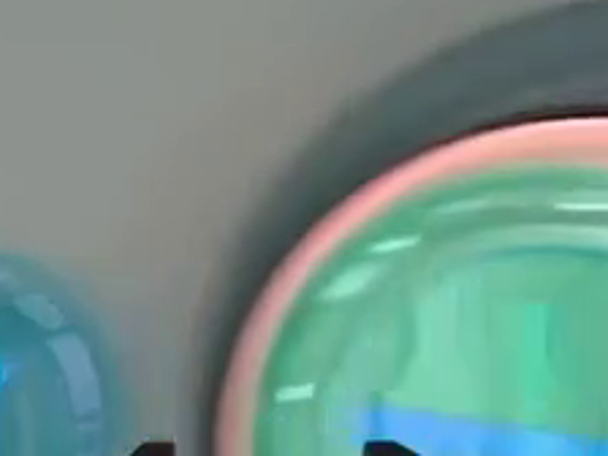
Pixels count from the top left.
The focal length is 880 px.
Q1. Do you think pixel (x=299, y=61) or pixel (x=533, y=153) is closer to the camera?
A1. Pixel (x=533, y=153)

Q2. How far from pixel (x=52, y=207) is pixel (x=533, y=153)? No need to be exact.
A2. About 7 in

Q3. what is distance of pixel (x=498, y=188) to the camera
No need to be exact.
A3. About 10 in

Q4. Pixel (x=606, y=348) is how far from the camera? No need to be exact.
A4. About 10 in

